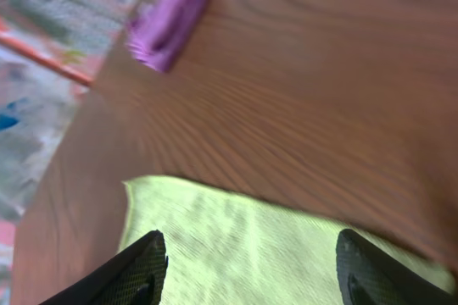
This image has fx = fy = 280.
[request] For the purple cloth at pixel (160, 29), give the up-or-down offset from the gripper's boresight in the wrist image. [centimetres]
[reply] up 7
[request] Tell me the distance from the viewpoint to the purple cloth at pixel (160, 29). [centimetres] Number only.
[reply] 39
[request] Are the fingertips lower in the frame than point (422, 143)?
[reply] yes
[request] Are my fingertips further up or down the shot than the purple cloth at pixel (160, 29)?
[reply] down
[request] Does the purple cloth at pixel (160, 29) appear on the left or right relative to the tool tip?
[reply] left
